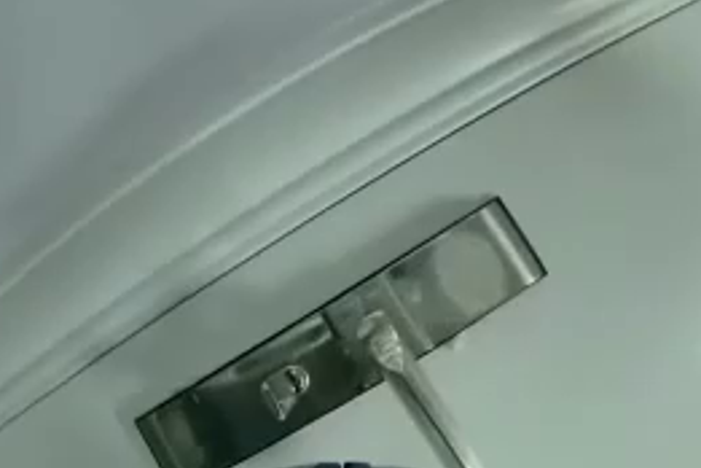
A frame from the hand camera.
What's the actual width across the brushed-metal lock plate?
A. 14 cm B. 1 cm C. 6 cm D. 3 cm
C
